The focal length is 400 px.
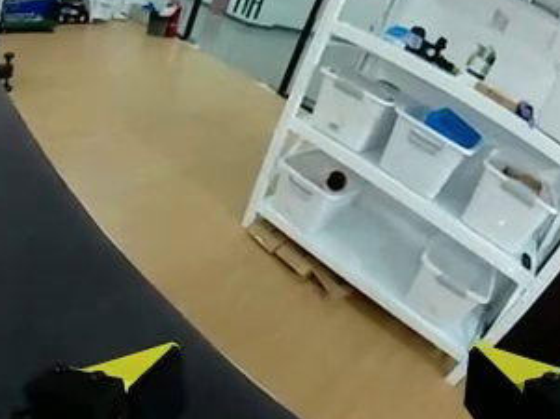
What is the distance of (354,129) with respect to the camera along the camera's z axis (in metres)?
1.372

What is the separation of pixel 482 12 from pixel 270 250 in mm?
1393

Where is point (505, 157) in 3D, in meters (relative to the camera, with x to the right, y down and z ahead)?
(0.916, -0.219, 1.417)

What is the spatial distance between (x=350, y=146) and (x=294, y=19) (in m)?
2.434

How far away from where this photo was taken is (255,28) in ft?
11.760

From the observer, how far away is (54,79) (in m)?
2.365

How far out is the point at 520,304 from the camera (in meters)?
1.141

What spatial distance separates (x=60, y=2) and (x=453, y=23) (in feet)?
11.790

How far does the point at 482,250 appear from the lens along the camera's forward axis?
46.68 inches

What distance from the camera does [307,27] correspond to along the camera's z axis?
3244 millimetres

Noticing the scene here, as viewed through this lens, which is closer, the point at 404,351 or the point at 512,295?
the point at 512,295

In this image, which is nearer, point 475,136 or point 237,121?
point 475,136

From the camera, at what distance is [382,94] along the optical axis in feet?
4.453

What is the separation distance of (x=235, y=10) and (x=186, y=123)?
6.148ft

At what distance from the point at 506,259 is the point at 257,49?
3212 millimetres

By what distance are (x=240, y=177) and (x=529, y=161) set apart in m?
1.463

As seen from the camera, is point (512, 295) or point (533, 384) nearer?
point (533, 384)

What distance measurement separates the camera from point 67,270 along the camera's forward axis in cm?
37.3

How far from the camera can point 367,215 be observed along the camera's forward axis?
190.8cm

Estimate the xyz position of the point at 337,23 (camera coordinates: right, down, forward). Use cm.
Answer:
(19.1, -67.3, 129.8)

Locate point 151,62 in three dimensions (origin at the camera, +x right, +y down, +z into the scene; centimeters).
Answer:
(-116.1, -127.6, 317.3)

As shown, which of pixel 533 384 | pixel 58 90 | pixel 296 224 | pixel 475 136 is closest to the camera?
pixel 533 384

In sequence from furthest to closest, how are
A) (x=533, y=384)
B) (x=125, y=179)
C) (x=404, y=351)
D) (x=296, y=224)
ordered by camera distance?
1. (x=125, y=179)
2. (x=296, y=224)
3. (x=404, y=351)
4. (x=533, y=384)
